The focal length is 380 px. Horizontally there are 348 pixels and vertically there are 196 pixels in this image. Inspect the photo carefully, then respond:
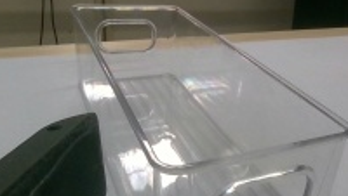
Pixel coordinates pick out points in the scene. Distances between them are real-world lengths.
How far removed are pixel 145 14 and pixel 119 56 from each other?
52 mm

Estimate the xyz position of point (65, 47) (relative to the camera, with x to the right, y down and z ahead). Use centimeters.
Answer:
(-13.8, -6.6, 52.5)

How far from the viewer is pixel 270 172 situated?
0.161 metres

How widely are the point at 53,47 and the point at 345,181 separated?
1.349 ft

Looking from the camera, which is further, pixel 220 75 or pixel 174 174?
pixel 220 75

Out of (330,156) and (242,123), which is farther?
(242,123)

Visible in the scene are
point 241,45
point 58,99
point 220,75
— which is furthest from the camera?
point 241,45

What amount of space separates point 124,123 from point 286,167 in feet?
0.253

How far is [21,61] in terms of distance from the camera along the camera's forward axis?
1.410 ft

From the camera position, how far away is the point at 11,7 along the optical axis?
4.754 feet

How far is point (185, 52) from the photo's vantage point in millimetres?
355

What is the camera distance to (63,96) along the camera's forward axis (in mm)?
367

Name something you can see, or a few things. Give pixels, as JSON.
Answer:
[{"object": "clear plastic bin", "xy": [206, 148]}]

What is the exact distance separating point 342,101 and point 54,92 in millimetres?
283

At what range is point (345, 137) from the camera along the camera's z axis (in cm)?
16.5

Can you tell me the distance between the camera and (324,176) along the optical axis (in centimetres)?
17.5

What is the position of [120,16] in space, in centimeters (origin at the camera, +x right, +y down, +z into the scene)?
(-4.8, -7.7, 37.1)

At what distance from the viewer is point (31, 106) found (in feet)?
1.138
